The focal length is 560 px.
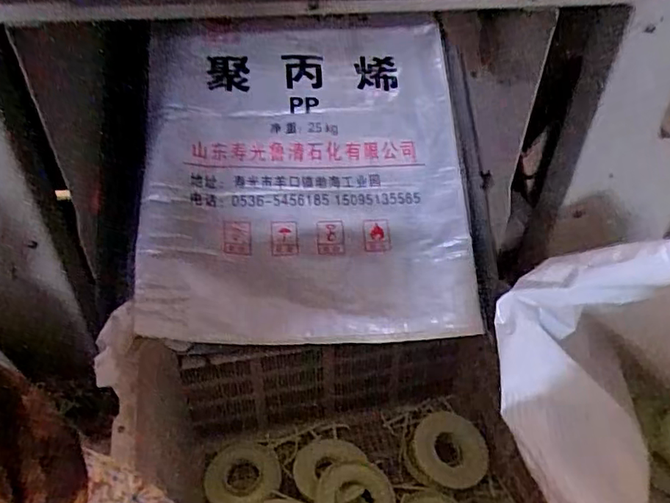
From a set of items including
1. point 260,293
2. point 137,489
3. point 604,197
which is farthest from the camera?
point 260,293

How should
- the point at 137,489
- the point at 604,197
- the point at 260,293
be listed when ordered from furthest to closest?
the point at 260,293 > the point at 604,197 > the point at 137,489

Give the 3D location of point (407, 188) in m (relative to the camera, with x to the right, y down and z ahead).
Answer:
(0.122, -0.106, 0.939)

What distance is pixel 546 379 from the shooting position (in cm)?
72.6

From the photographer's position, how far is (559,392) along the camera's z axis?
0.716m

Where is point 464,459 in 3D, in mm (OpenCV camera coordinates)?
(219, 351, 939)

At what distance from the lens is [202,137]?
0.951 m

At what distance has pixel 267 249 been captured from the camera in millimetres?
923

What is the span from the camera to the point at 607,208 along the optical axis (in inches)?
32.32

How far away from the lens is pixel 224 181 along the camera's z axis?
37.18 inches

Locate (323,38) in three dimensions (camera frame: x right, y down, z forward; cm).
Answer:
(-2.1, -38.7, 101.3)

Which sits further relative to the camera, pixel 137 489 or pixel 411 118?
pixel 411 118

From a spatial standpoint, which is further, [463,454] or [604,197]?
[463,454]

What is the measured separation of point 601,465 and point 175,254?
2.166 feet

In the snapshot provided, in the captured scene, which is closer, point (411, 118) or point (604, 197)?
point (604, 197)

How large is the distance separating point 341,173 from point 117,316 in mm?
431

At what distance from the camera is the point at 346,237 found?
93.2cm

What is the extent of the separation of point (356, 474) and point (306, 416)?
0.143 meters

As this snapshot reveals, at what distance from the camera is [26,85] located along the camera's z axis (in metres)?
0.689

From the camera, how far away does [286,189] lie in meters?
0.943

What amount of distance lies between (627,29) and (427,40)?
0.346 m

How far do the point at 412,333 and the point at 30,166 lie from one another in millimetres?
611

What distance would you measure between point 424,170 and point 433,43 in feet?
0.684
